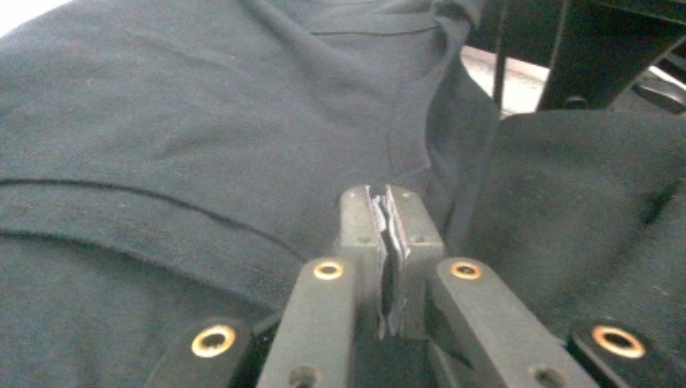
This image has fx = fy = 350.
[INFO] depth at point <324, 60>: 21.5 centimetres
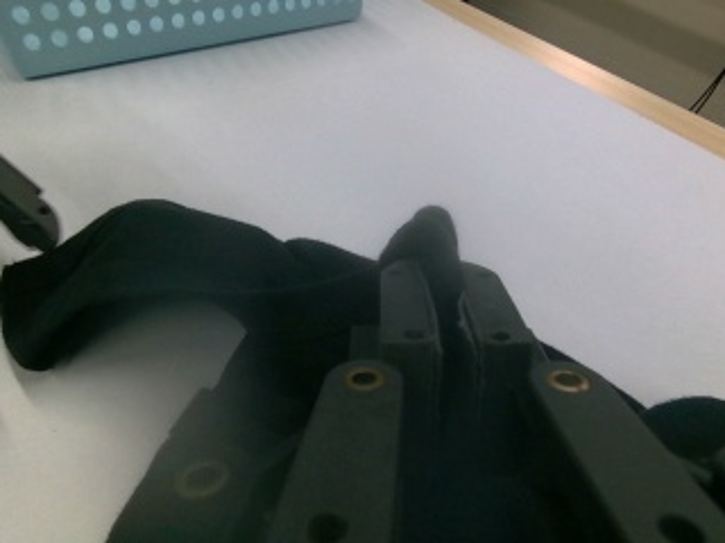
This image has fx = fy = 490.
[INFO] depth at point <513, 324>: 8.1 centimetres
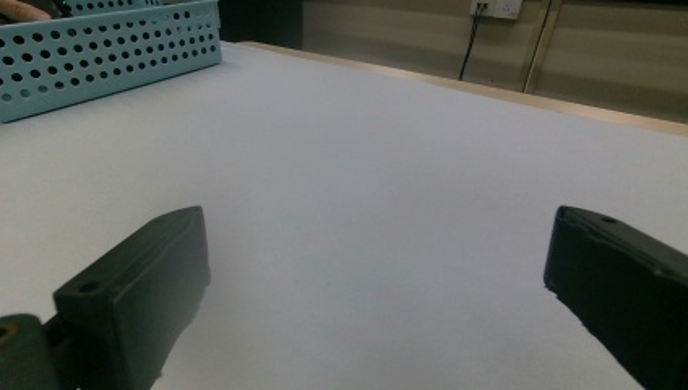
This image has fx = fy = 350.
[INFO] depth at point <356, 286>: 18.6 centimetres
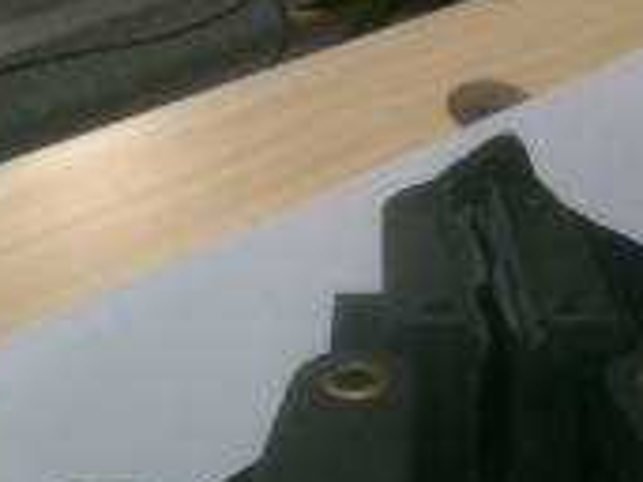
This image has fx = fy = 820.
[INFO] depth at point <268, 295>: 28.6 centimetres
